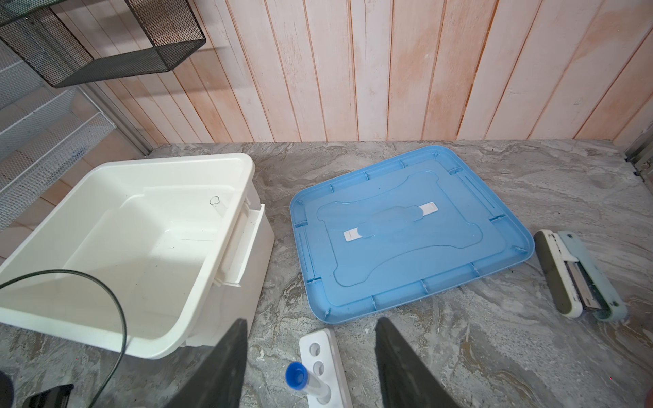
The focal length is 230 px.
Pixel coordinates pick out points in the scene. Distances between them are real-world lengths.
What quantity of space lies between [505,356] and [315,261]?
26.4 cm

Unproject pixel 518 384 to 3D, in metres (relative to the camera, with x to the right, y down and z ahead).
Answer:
(0.233, 0.193, 0.255)

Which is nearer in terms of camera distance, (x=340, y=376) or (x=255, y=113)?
(x=340, y=376)

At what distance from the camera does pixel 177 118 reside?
652 millimetres

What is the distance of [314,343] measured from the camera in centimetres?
28.2

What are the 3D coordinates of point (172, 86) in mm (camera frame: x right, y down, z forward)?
(-347, -268, 575)

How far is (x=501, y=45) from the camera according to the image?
13.83 inches

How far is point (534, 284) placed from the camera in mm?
304

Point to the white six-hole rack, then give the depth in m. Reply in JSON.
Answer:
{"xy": [325, 347], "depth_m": 0.273}

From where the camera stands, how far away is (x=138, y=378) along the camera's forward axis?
0.351 metres

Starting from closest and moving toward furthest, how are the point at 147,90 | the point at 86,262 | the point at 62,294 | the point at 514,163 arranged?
1. the point at 62,294
2. the point at 86,262
3. the point at 514,163
4. the point at 147,90

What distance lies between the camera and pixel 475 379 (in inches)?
10.42

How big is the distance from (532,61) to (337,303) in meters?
0.465

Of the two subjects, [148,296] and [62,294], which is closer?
[62,294]

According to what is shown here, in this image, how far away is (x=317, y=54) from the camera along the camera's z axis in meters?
0.432

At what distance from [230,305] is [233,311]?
1.5cm

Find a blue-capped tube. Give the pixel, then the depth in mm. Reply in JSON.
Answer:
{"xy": [298, 378], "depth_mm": 177}

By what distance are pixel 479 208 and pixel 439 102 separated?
200 mm

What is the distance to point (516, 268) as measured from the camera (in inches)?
12.57
